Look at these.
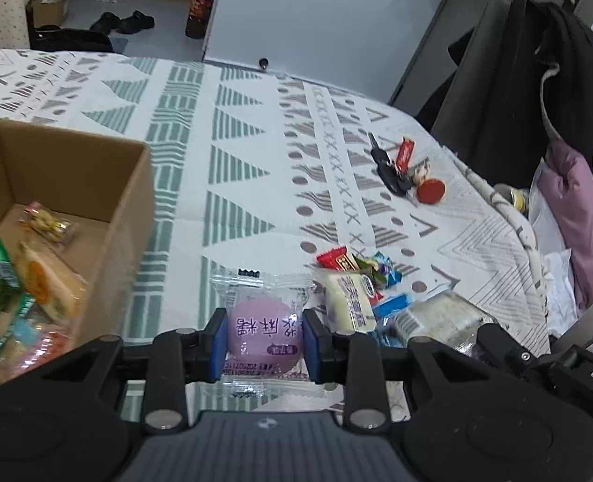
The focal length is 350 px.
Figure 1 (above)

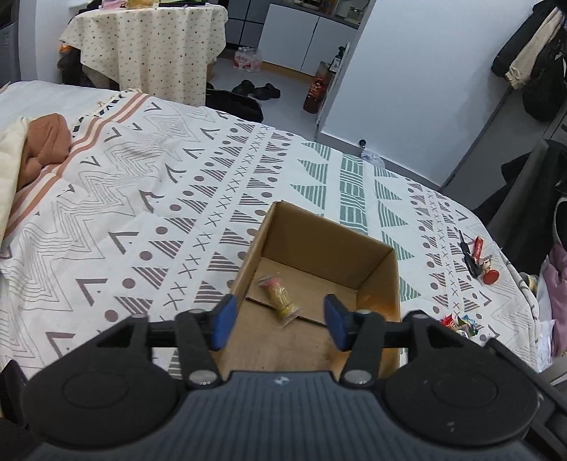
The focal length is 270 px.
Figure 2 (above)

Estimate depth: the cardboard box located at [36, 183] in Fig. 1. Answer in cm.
23.6
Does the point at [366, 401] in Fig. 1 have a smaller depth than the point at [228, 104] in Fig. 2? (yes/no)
Yes.
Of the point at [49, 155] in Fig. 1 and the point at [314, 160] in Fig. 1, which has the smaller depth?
point at [49, 155] in Fig. 1
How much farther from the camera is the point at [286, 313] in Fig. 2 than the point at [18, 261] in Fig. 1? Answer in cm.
9.6
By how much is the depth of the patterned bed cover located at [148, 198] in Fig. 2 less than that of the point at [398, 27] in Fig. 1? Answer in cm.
90.4
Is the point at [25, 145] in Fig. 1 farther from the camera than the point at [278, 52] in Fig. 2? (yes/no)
No.
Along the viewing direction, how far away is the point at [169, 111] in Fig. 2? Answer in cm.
52.4
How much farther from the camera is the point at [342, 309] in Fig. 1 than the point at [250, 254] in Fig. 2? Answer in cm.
4.3
